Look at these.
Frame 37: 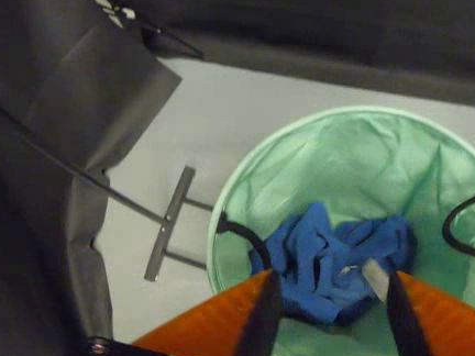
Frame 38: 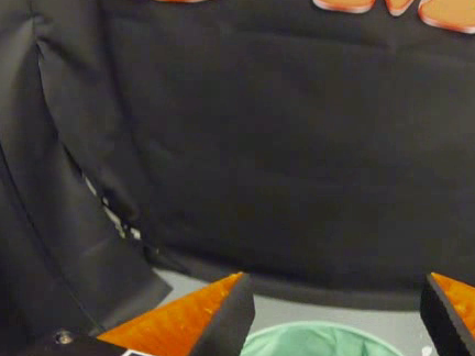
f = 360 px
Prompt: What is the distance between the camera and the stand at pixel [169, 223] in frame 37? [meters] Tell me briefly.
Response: The camera is 0.269 metres from the stand at pixel [169, 223] in frame 37.

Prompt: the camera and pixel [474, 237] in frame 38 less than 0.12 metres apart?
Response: no

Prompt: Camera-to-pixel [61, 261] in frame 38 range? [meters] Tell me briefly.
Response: 0.283 metres, roughly.

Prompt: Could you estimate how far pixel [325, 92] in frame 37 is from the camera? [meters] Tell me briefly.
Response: Its depth is about 0.266 metres.

